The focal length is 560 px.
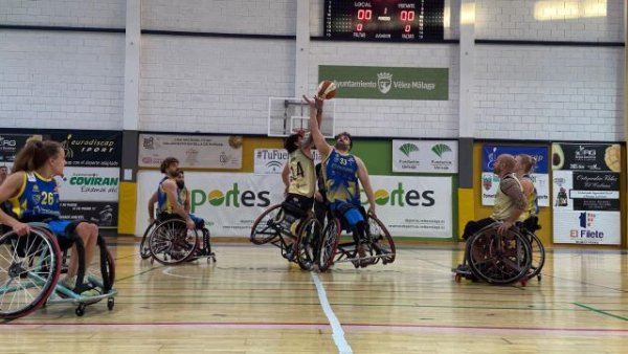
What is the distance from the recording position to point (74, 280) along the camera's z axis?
3277mm

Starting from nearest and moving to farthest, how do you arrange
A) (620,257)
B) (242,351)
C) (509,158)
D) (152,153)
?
(242,351), (509,158), (620,257), (152,153)

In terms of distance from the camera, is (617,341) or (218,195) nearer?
(617,341)

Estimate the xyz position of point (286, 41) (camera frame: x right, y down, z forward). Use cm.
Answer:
(-65, -317, 1317)

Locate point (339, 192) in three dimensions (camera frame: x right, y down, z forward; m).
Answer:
(0.25, 0.15, 5.54)

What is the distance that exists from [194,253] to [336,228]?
6.91ft

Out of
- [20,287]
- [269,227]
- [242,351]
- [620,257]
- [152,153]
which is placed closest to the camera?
[242,351]

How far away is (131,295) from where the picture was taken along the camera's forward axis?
387 cm

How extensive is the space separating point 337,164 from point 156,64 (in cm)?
880

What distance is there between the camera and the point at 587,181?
1291cm

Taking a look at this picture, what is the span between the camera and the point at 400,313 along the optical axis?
3.29m

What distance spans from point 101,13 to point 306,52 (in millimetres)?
4837

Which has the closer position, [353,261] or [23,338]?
[23,338]

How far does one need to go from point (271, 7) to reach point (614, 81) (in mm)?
8211

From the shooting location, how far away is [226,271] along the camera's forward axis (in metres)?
5.68

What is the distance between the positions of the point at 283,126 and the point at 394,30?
3.40m

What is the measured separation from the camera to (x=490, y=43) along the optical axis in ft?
43.4

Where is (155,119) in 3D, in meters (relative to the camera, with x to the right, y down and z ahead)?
(-3.66, -1.32, 12.99)

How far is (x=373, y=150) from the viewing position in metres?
13.1

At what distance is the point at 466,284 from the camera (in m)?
4.85

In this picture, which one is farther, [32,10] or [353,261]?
[32,10]

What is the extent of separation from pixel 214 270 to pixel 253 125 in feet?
25.1

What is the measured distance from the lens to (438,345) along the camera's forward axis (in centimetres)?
248
